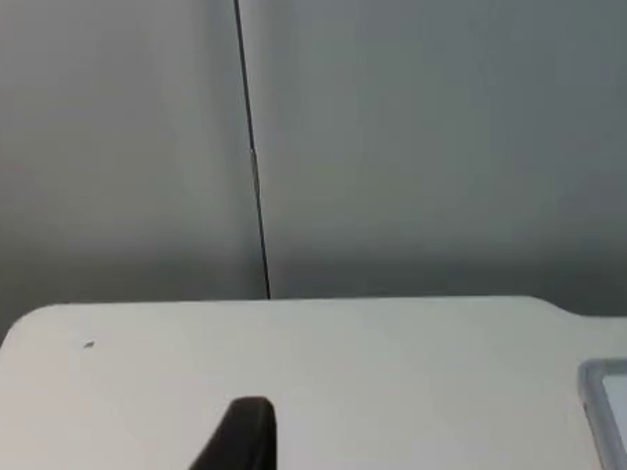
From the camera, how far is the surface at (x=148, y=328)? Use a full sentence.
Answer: The camera sees the surface at (x=148, y=328) at a depth of 77.1 cm.
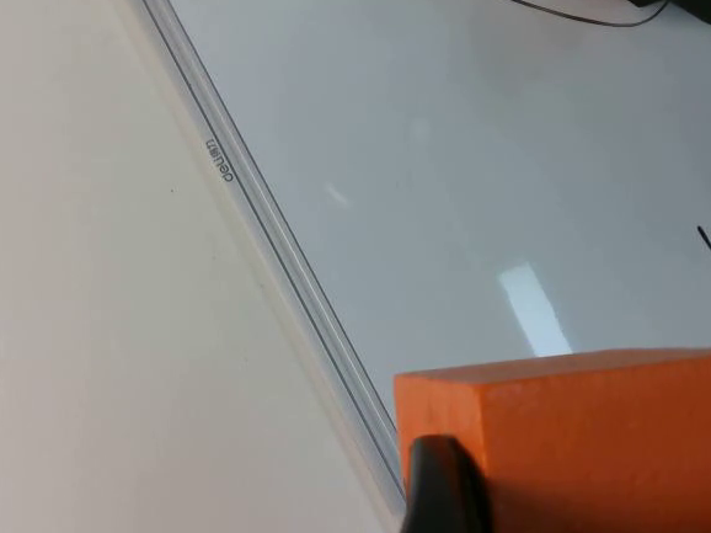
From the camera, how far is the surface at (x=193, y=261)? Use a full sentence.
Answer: The camera sees the surface at (x=193, y=261) at a depth of 34.2 cm.
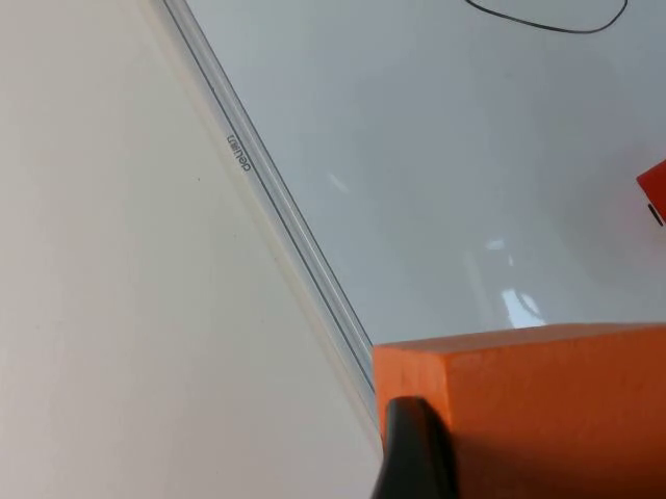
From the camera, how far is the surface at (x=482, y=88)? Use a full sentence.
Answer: The camera sees the surface at (x=482, y=88) at a depth of 36.8 cm.
